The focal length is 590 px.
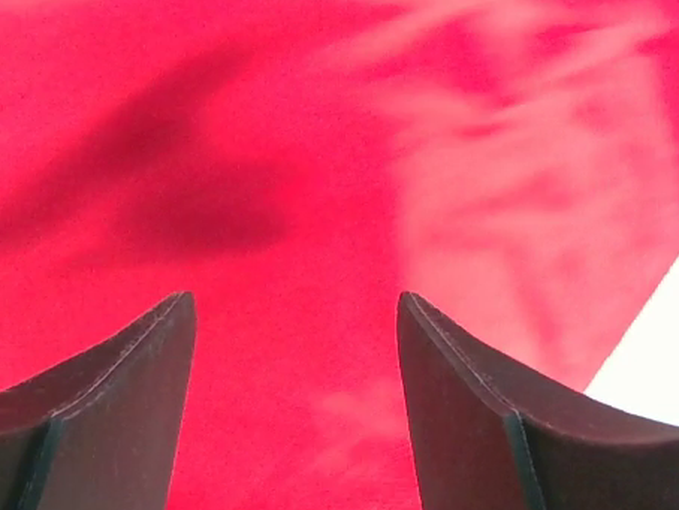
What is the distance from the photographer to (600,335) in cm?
25.0

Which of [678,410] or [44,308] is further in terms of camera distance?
[678,410]

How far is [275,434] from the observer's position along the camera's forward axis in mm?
235

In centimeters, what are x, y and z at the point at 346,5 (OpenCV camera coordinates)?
(0.2, -8.1, 18.6)

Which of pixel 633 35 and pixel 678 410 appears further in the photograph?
pixel 678 410

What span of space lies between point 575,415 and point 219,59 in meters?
0.152

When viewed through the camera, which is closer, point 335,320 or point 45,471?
point 45,471

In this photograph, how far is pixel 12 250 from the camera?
191 millimetres

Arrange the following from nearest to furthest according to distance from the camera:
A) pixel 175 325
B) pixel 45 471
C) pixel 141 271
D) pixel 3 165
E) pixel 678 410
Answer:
pixel 45 471 < pixel 175 325 < pixel 3 165 < pixel 141 271 < pixel 678 410

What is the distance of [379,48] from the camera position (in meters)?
0.193

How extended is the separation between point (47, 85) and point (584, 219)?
0.646ft

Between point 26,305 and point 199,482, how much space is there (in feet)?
0.322

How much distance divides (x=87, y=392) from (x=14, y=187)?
130 mm

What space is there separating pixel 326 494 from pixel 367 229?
0.116 meters

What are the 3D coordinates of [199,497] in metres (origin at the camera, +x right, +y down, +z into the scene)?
(-0.057, 0.098, 0.238)

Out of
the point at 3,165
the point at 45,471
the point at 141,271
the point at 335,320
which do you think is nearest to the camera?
the point at 45,471

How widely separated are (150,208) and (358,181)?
0.073m

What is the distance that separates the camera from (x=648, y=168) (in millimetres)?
228

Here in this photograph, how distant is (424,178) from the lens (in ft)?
0.695

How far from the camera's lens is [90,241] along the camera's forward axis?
0.641ft

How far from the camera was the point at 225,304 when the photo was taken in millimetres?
213

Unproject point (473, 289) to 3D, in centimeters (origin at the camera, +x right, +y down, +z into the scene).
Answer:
(5.1, 1.3, 23.1)

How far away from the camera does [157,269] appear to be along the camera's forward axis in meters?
0.203
